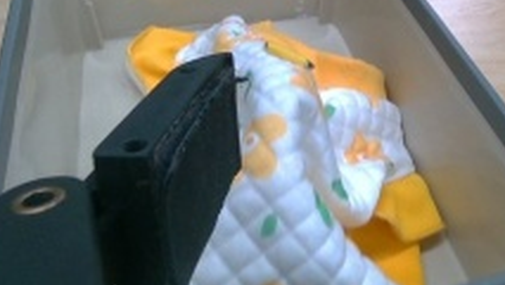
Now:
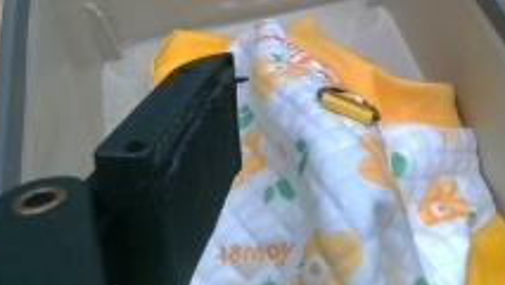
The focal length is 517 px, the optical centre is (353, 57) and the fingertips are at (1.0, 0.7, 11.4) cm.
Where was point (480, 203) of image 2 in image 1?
[399, 160]
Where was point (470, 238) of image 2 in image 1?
[387, 180]
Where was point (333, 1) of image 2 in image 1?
[289, 17]
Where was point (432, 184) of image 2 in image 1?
[359, 137]
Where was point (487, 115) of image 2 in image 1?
[411, 96]
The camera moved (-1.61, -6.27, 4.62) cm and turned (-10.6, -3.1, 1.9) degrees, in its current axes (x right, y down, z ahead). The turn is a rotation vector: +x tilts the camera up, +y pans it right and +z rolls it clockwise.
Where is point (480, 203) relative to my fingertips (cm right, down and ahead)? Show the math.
In image 1: (399, 160)
Lens distortion: small
With the camera's turn undone = (399, 160) rotated by (10.6, 3.1, -1.9) degrees = (428, 61)
Disparity in y = 61 - 203 = -142 px
Pixels from centre = 61 - 57 = 4 px
Depth = (focal length * move down - pixels from centre * move ahead) / disparity = (517 * (-6.27) - 4 * 4.62) / (-142) = (-3241.59 - 18.48) / (-142) = -3260.07 / (-142) = 23.0 cm
Right of the camera = (x - centre x) * depth / focal length = (480 - 353) * 23.0 / 517 = 5.6 cm
Down from the camera = (y - centre y) * depth / focal length = (203 - 57) * 23.0 / 517 = 6.5 cm
From the fingertips = (right, down, depth) - fingertips = (5.6, 6.5, 23.0) - (1.0, 0.7, 11.4) = (4.6, 5.8, 11.6) cm
Between the fingers? no
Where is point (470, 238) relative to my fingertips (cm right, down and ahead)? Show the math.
In image 1: (387, 180)
Lens distortion: small
With the camera's turn undone = (387, 180) rotated by (10.6, 3.1, -1.9) degrees = (416, 81)
Disparity in y = 81 - 238 = -157 px
Pixels from centre = 81 - 57 = 24 px
Depth = (focal length * move down - pixels from centre * move ahead) / disparity = (517 * (-6.27) - 24 * 4.62) / (-157) = (-3241.59 - 110.88) / (-157) = -3352.47 / (-157) = 21.4 cm
Right of the camera = (x - centre x) * depth / focal length = (470 - 353) * 21.4 / 517 = 4.8 cm
Down from the camera = (y - centre y) * depth / focal length = (238 - 57) * 21.4 / 517 = 7.5 cm
From the fingertips = (right, down, depth) - fingertips = (4.8, 7.5, 21.4) - (1.0, 0.7, 11.4) = (3.8, 6.8, 10.0) cm
Between the fingers? no
